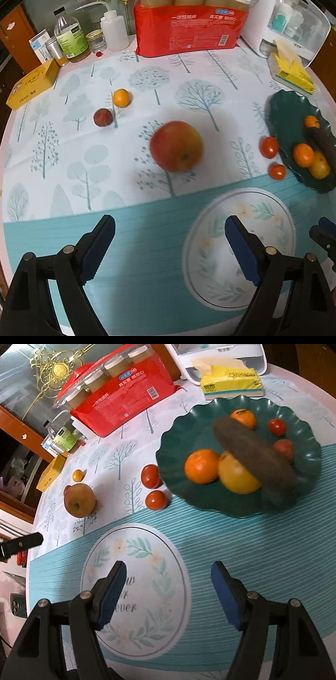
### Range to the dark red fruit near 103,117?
23.8 centimetres

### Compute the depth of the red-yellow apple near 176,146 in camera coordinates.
18.2 centimetres

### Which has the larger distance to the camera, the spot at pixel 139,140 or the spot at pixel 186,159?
the spot at pixel 139,140

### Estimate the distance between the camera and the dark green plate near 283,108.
26.2 centimetres

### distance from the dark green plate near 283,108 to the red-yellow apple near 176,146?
27.5 centimetres

